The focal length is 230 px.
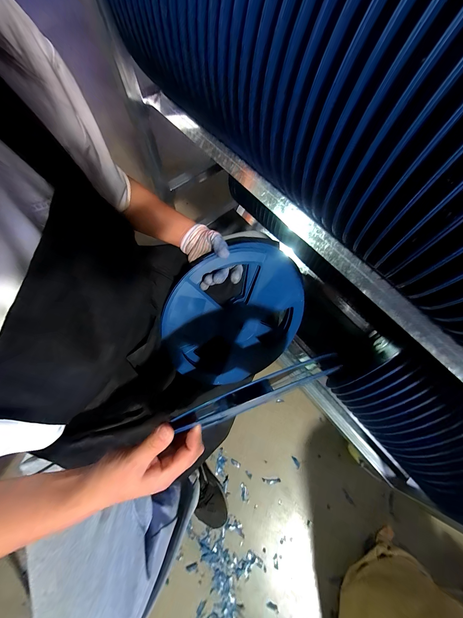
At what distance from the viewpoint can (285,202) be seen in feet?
1.16

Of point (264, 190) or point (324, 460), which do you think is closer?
point (264, 190)

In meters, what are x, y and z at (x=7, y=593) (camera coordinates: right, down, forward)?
(-0.610, 0.774, 0.622)

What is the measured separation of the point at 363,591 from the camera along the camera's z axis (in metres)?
0.55

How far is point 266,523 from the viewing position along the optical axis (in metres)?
0.68

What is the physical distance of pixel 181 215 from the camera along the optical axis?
1.456 ft

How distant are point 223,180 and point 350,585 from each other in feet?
4.01

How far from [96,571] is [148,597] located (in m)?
0.14

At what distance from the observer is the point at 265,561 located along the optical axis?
64.9 centimetres

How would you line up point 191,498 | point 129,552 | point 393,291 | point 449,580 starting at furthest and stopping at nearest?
point 449,580, point 191,498, point 129,552, point 393,291

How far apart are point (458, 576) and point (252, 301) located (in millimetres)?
969

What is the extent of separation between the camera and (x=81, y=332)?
0.24m

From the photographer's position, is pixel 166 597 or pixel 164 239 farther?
pixel 166 597

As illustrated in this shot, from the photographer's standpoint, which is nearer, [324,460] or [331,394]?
[331,394]

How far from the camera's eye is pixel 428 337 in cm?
28.3

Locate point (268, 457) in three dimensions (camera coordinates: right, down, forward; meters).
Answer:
(0.125, 0.482, 0.743)

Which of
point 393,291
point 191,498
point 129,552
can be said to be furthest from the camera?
point 191,498

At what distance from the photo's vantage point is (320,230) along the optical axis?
334mm

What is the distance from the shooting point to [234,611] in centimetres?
61.0

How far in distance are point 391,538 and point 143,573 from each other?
70.8cm

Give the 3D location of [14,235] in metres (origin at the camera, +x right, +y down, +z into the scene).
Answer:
(-0.175, -0.060, 0.189)

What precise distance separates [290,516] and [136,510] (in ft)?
1.73

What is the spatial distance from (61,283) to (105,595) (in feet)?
1.40
